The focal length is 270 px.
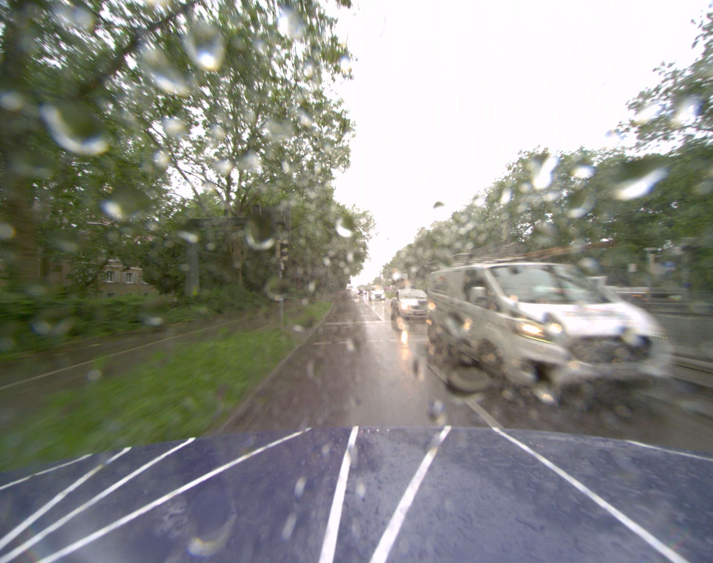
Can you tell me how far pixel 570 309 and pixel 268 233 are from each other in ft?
39.7

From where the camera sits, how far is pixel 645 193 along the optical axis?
32.6 metres

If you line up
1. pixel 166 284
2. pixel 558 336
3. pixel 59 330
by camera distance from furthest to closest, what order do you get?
pixel 166 284 > pixel 59 330 > pixel 558 336

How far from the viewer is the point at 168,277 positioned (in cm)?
2939

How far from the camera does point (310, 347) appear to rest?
780 cm

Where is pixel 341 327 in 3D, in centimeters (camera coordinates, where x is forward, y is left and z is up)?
(1146, 65, -193)

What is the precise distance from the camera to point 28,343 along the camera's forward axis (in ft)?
18.6

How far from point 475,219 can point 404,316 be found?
36115mm

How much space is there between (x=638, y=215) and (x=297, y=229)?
45.5m

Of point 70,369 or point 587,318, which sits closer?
point 587,318

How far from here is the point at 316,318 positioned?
12.9m

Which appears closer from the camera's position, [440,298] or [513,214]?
[440,298]

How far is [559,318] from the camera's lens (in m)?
3.47

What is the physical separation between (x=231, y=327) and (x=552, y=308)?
10615 millimetres

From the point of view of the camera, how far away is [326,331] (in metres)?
10.5

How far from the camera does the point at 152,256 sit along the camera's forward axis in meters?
27.6

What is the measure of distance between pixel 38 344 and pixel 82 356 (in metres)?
0.77

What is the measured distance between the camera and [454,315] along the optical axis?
5289mm

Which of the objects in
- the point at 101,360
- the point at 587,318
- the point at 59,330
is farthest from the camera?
the point at 59,330

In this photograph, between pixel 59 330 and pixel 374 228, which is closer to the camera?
pixel 59 330

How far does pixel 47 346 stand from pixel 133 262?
2606 cm

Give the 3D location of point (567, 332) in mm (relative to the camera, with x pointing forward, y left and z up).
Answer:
(3237, -2511, -610)

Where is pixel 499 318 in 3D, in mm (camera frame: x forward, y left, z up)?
(3812, -2009, -517)
